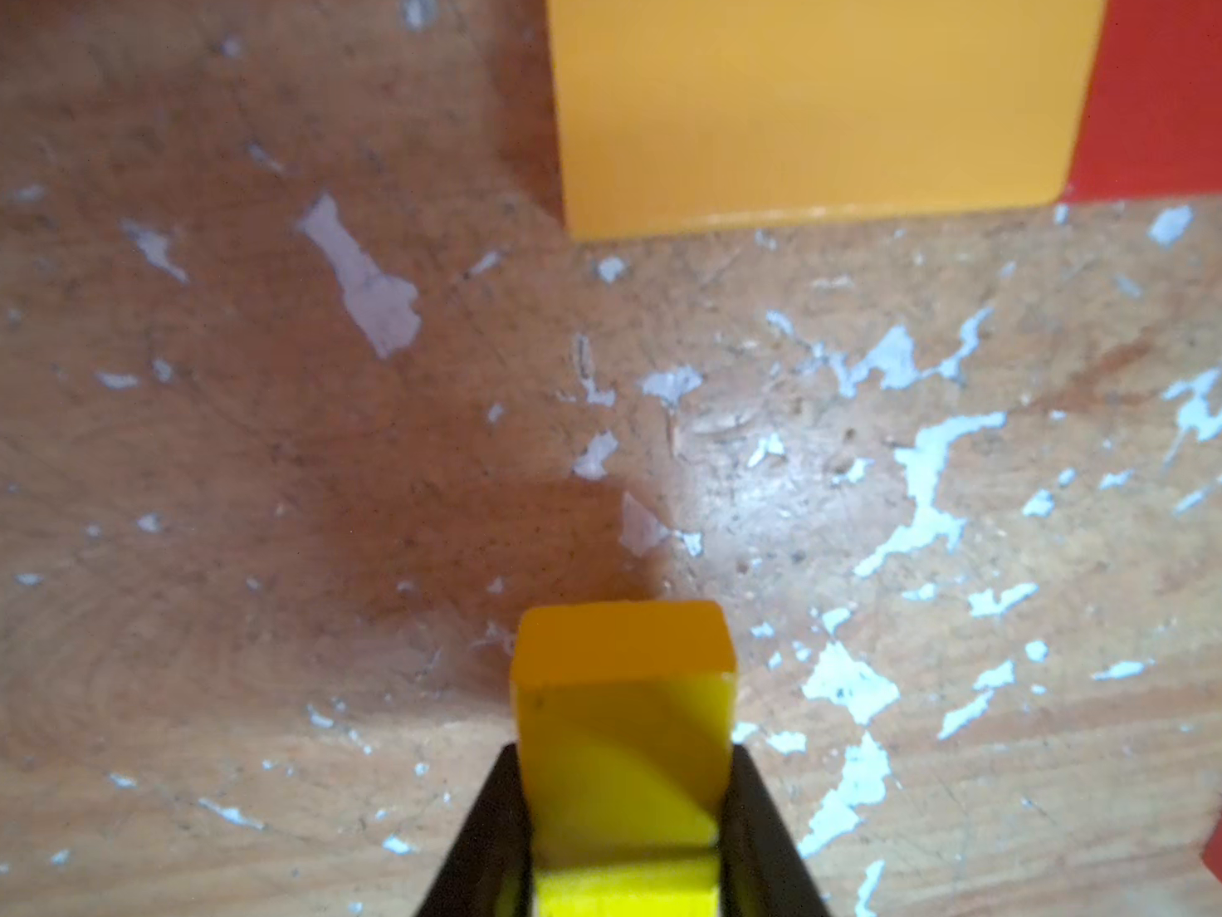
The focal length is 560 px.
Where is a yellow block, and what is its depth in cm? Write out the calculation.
Location: (756, 97)
Edges: (556, 107), (1082, 107)
Apparent span = 1082 - 556 = 526 px
Real span ≈ 6.1 cm
Distance from the camera = focal length * real span / apparent span = 560 * 6.1 / 526 = 6.5 cm
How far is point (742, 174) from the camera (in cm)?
6.2
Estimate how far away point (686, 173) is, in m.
0.062
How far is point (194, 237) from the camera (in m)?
0.069
